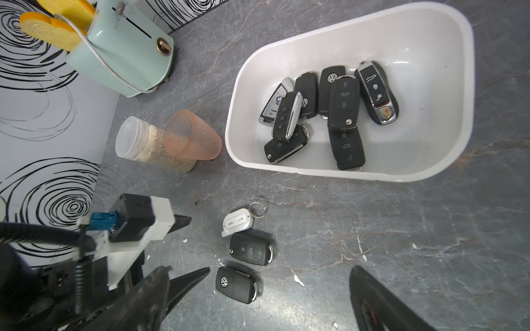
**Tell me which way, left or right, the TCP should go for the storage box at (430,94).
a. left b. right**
b.

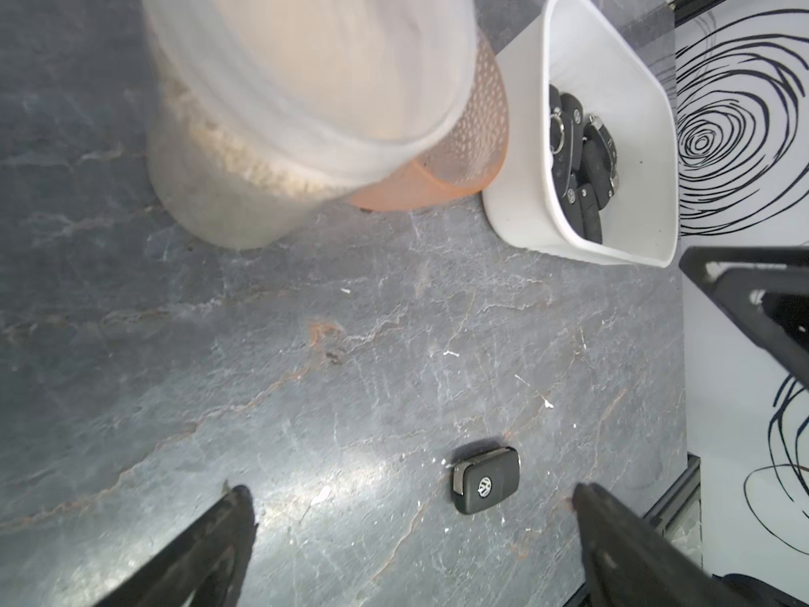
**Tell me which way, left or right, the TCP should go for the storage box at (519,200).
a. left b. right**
b.

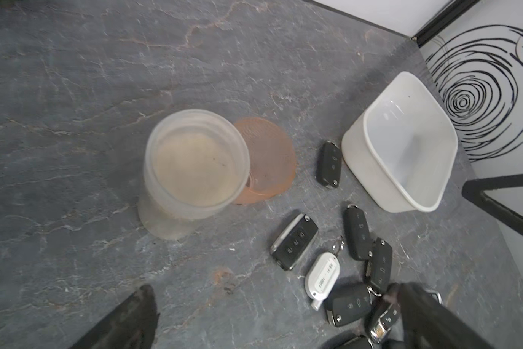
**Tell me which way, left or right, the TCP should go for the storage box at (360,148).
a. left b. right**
b.

